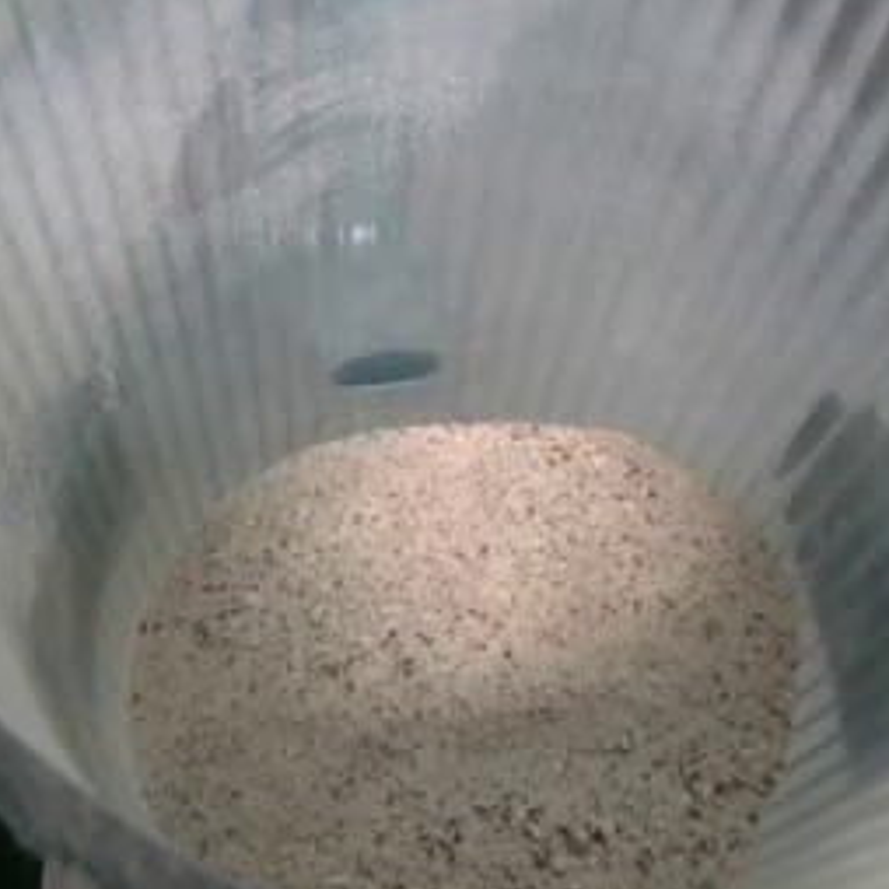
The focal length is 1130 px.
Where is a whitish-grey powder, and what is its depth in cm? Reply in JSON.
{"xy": [467, 659], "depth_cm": 14.6}
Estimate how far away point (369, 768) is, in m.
0.139
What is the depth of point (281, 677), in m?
0.144
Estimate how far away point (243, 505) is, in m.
0.156
